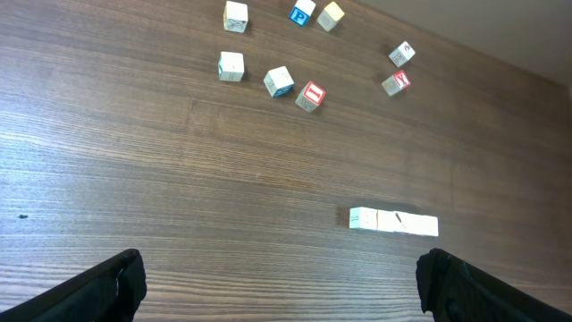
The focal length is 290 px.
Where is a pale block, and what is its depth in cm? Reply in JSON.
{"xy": [404, 53], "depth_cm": 53.9}
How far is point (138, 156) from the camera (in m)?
0.357
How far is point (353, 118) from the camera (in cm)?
49.4
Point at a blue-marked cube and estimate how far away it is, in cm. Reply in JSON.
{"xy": [279, 81], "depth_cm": 42.2}
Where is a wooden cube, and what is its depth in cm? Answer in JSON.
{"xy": [310, 97], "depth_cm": 43.5}
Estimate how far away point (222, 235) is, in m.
0.370
